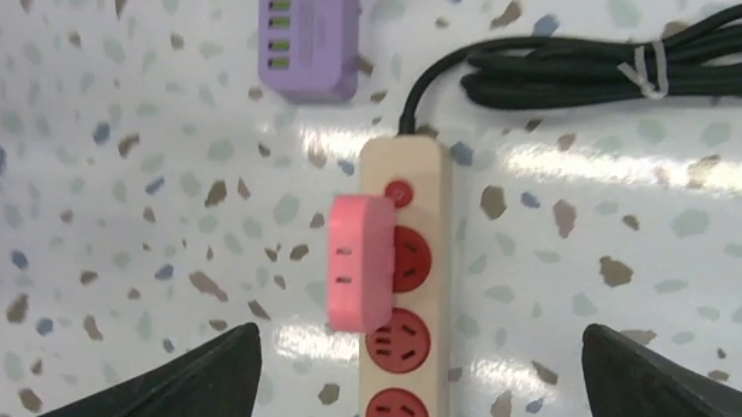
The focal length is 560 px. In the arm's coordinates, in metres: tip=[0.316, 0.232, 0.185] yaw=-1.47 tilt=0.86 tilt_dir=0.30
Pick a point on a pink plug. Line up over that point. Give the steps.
Pink plug: pixel (361, 260)
Going straight down, the gripper lands at: (492, 290)
Offset right in the picture ≈ -0.047 m
Offset up in the picture ≈ 0.019 m
Picture right, in the arm's axes = (cos(yaw), sin(yaw)) = (cos(-1.47), sin(-1.47)) = (0.101, -0.995)
Picture up, in the arm's axes = (-sin(yaw), cos(yaw)) = (0.995, 0.101)
Move = offset right × picture right + offset up × picture up = -0.047 × (0.101, -0.995) + 0.019 × (0.995, 0.101) = (0.014, 0.049) m
Target = tip + move = (0.316, 0.232) + (0.014, 0.049) = (0.330, 0.281) m
Length of the move = √(0.014² + 0.049²) = 0.051 m
Lined up already (within 0.02 m)? 0.051 ≥ 0.02, so no
